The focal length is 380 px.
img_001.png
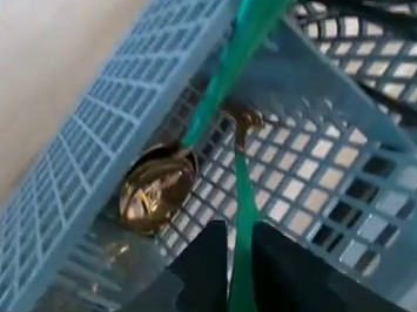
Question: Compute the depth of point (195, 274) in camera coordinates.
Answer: Maybe 72 millimetres.

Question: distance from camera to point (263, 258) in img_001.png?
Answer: Approximately 87 millimetres.

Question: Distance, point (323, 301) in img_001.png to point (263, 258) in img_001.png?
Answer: 25 millimetres

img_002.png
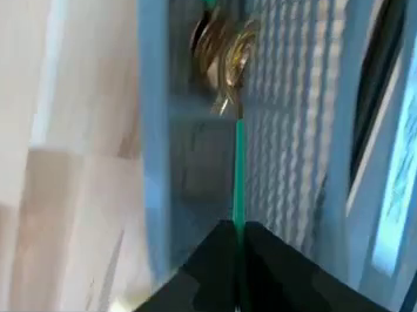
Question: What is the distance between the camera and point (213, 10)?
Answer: Around 303 millimetres.

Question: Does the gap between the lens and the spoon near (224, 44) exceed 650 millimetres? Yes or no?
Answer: No.

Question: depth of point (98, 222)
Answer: 331 millimetres from the camera.

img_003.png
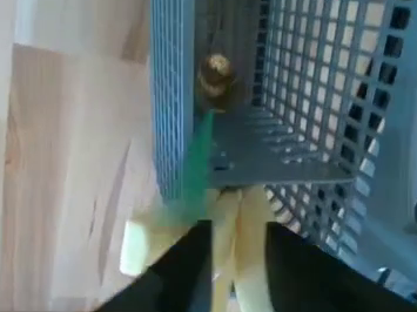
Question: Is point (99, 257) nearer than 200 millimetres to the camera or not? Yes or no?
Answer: No.

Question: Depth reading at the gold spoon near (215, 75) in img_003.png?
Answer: The camera is 285 millimetres from the gold spoon near (215, 75) in img_003.png.

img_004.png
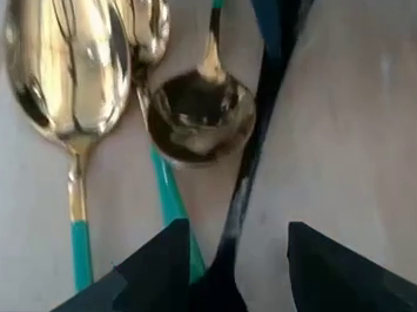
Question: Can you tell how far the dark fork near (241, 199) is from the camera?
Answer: I'd say 124 millimetres.

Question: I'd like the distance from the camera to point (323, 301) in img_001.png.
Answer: I'd estimate 63 millimetres.

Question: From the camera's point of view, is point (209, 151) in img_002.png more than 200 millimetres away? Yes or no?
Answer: Yes.

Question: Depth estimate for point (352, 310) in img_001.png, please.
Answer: Around 60 millimetres.

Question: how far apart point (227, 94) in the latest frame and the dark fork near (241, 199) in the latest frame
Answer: I'd say 35 millimetres.

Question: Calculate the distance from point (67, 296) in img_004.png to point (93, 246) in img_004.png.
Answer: Roughly 16 millimetres in a straight line.

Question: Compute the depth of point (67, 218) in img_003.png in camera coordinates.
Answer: It's 310 millimetres away.

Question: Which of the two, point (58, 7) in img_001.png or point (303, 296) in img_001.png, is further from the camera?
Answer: Point (58, 7) in img_001.png is further.

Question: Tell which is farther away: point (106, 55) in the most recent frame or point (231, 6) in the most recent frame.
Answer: That would be point (231, 6) in the most recent frame.

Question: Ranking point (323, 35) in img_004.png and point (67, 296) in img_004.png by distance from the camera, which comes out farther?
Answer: Point (323, 35) in img_004.png is more distant.

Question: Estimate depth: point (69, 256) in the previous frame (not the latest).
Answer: It's 325 millimetres away.

